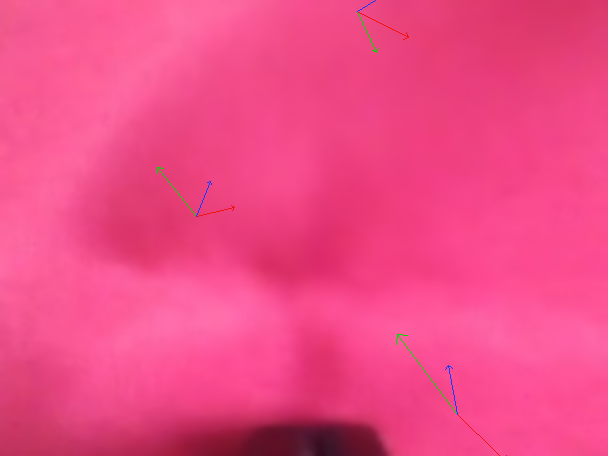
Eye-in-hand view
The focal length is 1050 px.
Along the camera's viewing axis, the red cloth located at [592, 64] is 11.1 cm out.
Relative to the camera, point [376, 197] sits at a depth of 11.2 cm.
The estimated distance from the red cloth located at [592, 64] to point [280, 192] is 3.6 cm.
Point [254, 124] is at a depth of 11.1 cm.
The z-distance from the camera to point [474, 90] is 11.1 cm.
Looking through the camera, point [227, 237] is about 11.3 cm away.
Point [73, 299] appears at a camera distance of 11.3 cm.
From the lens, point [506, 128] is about 11.1 cm away.
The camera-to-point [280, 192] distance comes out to 11.2 cm.
